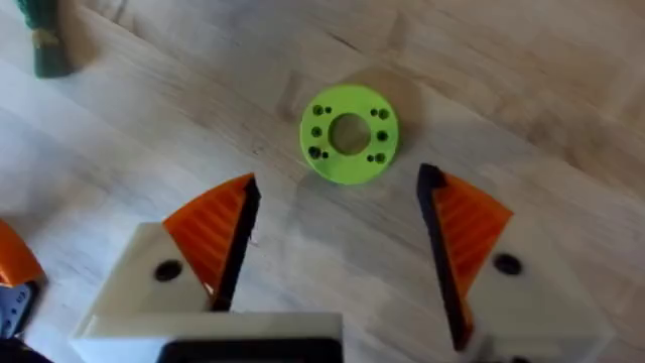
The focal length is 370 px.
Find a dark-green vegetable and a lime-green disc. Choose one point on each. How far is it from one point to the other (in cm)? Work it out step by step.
Dark-green vegetable: pixel (43, 41), depth ≈ 35.6 cm
Lime-green disc: pixel (350, 133), depth ≈ 33.4 cm
Offset in the image plane ≈ 30.9 cm
Depth offset = 35.6 - 33.4 = 2.2 cm
Total distance = sqrt(offset in the image plane^2 + depth offset^2) = sqrt(30.9^2 + 2.2^2) = 31.0 cm
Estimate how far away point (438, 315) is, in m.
0.34
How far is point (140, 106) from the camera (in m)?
0.37
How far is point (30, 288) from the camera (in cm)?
38.7
